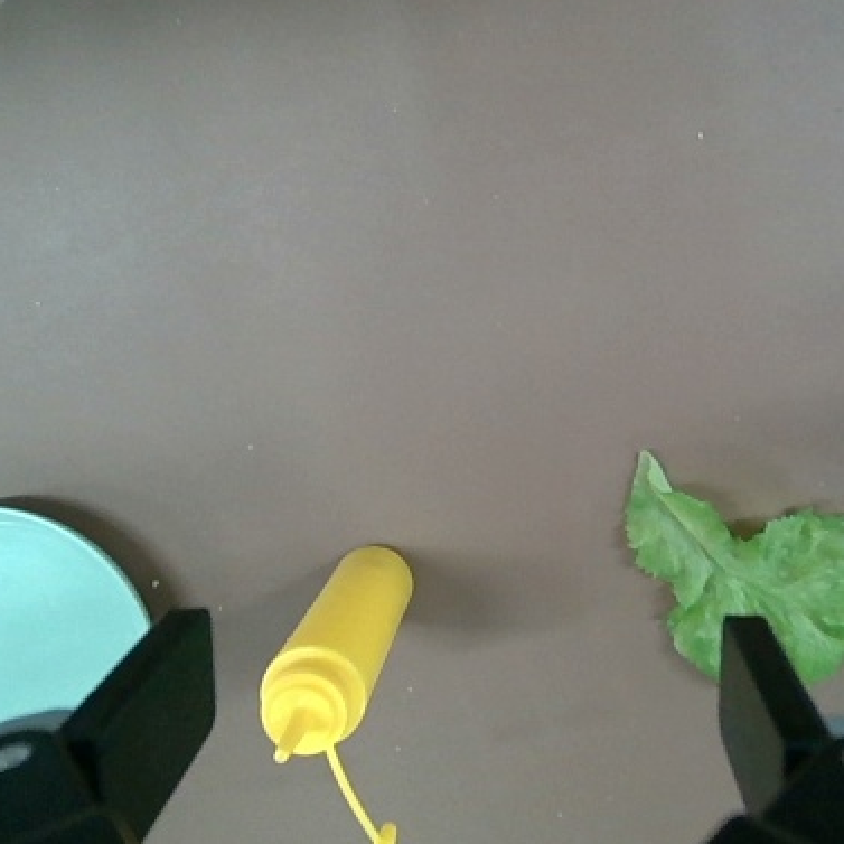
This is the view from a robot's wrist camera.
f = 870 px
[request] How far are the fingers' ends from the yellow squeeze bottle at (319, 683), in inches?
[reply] 9.8
